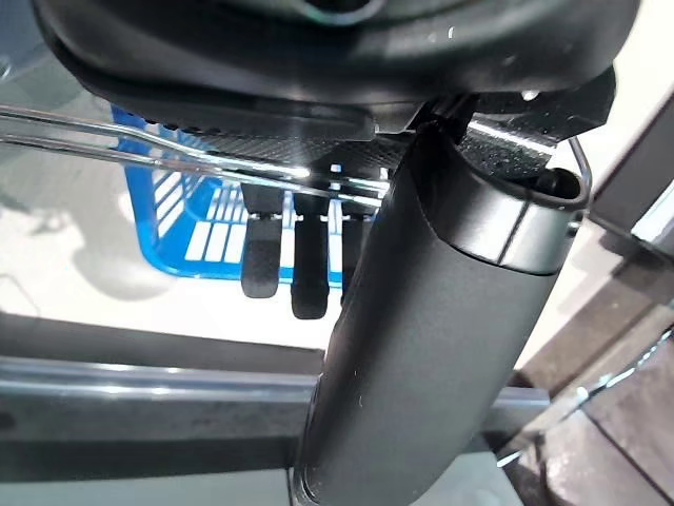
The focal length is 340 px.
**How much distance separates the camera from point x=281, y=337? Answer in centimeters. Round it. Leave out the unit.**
83

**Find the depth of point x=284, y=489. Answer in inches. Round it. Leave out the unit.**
35

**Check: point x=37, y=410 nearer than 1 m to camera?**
Yes

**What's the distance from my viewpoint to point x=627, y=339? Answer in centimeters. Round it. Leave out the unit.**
102

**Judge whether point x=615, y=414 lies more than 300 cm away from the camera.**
No

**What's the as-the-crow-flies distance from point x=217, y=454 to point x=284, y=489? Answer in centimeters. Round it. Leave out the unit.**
23

